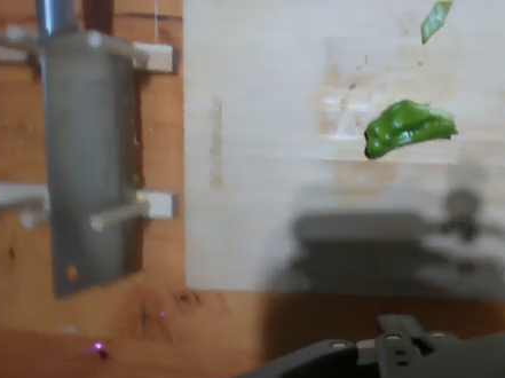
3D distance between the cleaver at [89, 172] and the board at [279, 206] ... 0.145m
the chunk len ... 0.064m
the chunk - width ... 0.034m
